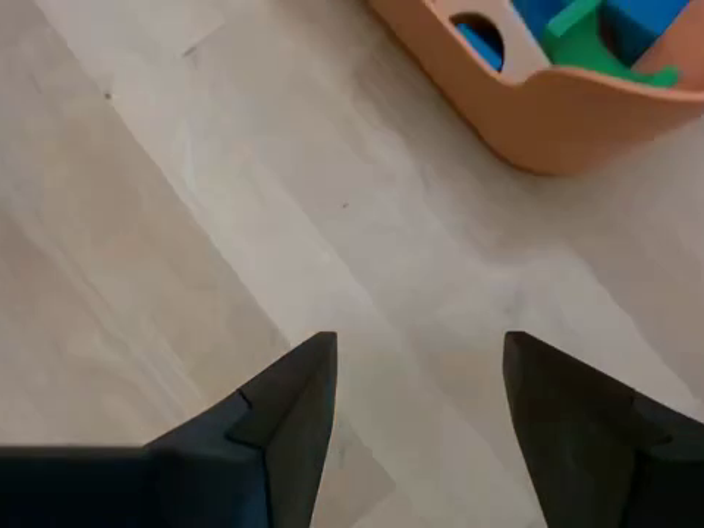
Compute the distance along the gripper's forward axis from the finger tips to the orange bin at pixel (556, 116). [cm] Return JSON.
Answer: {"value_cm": 7.9}
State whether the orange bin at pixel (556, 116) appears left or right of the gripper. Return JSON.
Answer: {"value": "right"}
